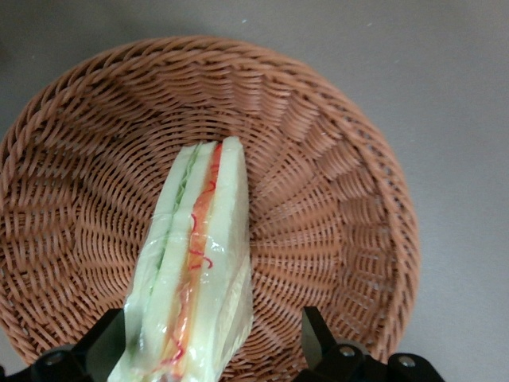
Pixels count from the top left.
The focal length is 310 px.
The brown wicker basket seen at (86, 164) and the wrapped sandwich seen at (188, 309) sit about 151 mm from each other.
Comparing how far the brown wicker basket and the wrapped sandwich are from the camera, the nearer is the wrapped sandwich.
